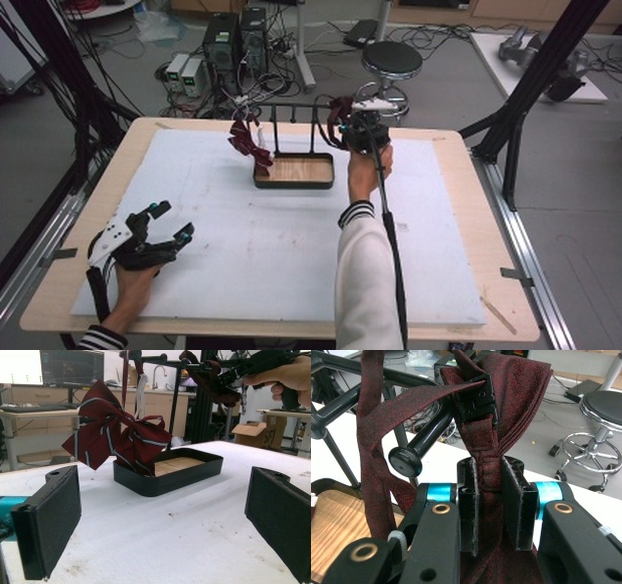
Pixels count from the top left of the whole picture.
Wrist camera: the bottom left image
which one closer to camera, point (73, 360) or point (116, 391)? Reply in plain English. Between point (73, 360) and point (116, 391), the one more in the foreground is point (73, 360).
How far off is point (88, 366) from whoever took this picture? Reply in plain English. Point (88, 366) is at a depth of 184 centimetres.
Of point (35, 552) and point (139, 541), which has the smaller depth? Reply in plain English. Between point (35, 552) and point (139, 541), the one more in the foreground is point (35, 552).
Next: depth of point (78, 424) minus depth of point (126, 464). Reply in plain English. Relative to the camera, point (78, 424) is deeper than point (126, 464) by 163 centimetres.
